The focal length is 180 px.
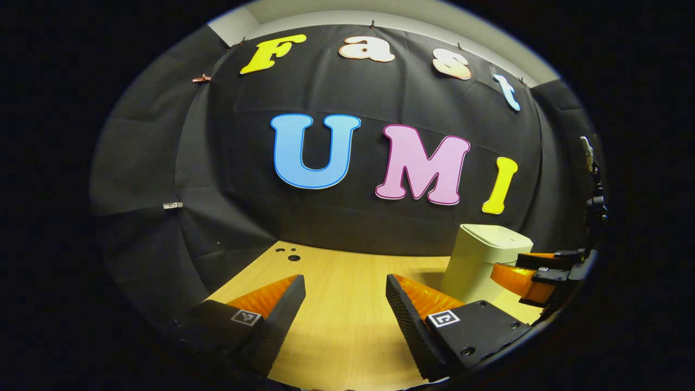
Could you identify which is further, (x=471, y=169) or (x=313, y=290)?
(x=471, y=169)

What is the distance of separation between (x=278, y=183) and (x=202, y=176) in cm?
39.2

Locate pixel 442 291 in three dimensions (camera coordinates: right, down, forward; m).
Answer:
(0.326, 0.346, 0.453)

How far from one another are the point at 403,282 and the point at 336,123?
62.3cm

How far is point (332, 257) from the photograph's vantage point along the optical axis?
717mm

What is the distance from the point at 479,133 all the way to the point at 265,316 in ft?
2.831

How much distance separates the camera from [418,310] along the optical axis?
0.085m

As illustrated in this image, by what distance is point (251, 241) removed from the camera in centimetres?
72.1

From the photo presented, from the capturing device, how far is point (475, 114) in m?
0.502

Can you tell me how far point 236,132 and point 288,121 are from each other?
26.3 cm

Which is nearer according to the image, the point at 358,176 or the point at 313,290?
the point at 313,290

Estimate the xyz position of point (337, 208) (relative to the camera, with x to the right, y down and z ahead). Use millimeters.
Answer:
(-38, 29, 674)

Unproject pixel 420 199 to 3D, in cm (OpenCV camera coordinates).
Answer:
(28.5, -1.2, 63.3)

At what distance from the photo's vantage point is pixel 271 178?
652 millimetres

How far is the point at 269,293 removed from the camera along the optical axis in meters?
0.106

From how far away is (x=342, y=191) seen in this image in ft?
2.141

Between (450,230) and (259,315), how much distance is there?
77.1 cm

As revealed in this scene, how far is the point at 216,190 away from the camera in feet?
2.113

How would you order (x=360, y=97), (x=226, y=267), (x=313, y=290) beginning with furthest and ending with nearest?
(x=226, y=267) > (x=360, y=97) > (x=313, y=290)

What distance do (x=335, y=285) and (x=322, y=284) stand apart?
0.147ft

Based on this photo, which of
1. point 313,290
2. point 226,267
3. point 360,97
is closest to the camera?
point 313,290

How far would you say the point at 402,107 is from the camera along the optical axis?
1.829ft

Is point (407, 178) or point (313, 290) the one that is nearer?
point (313, 290)
